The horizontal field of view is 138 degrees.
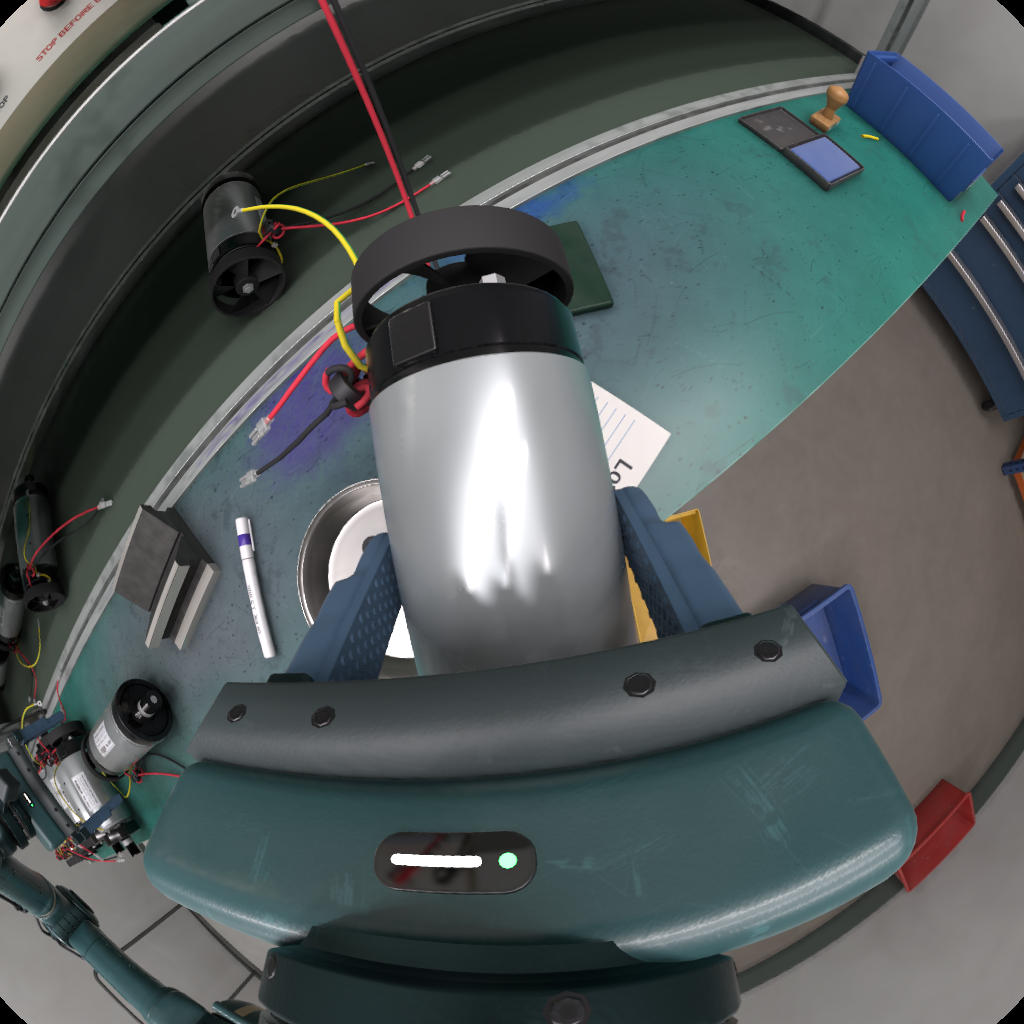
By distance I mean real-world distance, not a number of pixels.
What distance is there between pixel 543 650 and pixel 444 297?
0.330 feet

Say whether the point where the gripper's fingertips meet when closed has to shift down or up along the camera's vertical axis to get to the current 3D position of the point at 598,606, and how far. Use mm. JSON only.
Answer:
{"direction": "down", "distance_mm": 18}

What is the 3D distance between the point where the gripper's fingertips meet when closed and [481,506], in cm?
4.7

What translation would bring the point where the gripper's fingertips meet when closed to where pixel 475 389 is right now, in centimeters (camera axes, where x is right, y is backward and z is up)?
(-0.8, 4.5, 4.0)

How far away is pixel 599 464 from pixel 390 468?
61 millimetres

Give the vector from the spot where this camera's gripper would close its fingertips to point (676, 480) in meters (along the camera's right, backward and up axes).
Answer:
(0.127, -0.154, 0.032)

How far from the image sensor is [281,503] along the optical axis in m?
0.352

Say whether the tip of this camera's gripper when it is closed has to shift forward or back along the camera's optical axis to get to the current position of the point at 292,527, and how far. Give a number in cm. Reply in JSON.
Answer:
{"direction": "forward", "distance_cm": 19.6}

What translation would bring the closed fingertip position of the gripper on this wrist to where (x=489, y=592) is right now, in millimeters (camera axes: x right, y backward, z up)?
(-4, 45, -13)

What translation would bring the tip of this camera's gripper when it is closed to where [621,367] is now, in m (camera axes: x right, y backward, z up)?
(0.089, -0.165, 0.123)

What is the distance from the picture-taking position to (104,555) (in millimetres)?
397

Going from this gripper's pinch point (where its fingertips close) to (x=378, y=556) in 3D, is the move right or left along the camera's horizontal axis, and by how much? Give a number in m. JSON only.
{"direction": "left", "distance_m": 0.042}

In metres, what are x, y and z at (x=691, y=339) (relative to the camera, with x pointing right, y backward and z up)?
(0.149, -0.311, 0.143)

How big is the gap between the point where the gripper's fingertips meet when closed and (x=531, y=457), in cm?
5.0

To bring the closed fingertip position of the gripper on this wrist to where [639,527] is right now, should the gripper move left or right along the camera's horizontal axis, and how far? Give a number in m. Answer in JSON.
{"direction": "right", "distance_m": 0.038}

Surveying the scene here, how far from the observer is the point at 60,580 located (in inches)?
16.56

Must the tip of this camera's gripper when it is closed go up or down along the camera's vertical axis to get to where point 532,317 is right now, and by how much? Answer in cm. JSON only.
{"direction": "up", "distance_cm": 6.4}

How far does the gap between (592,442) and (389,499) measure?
6.2 centimetres

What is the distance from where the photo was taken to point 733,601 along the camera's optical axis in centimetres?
8.2

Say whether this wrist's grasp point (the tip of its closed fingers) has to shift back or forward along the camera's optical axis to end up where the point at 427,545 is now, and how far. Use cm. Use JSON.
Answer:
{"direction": "back", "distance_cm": 4.0}
